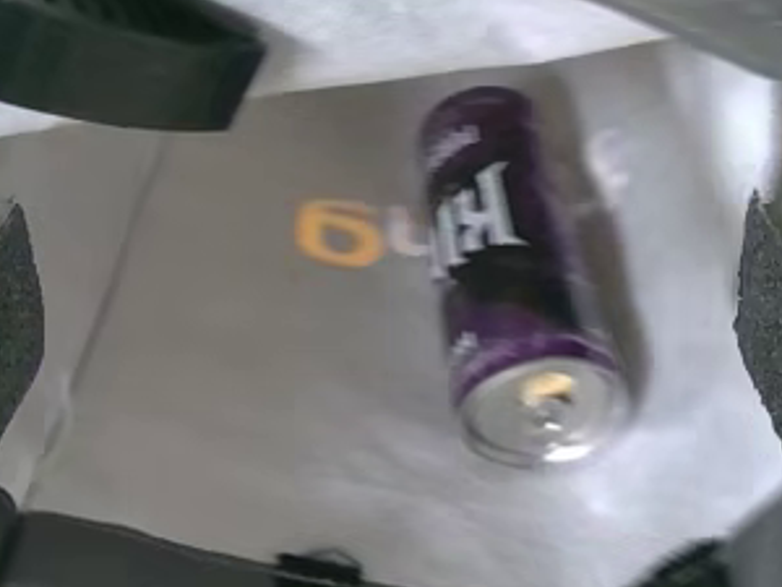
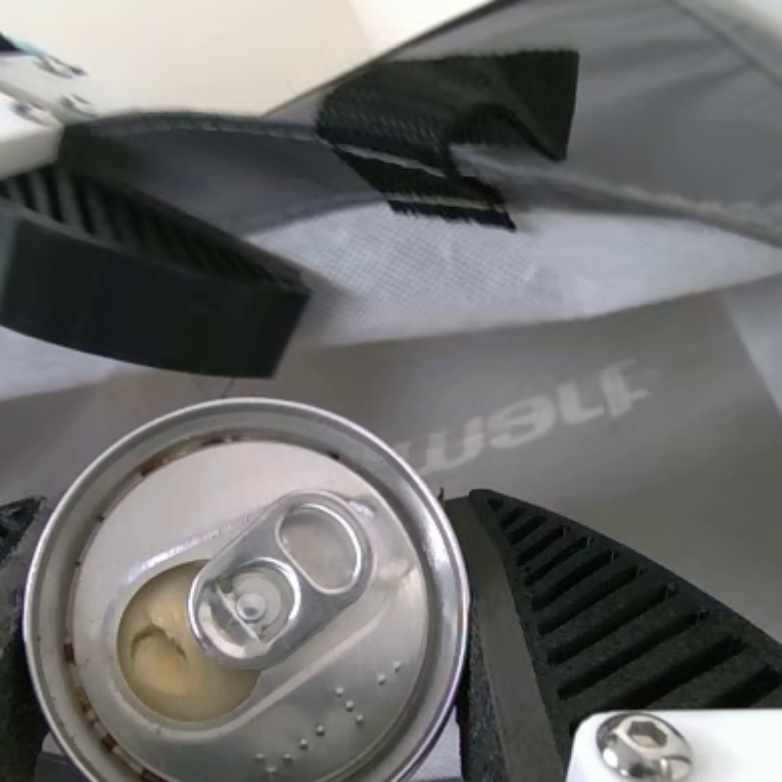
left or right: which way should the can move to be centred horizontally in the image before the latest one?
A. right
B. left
B. left
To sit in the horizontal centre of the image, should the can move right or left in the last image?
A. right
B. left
A. right
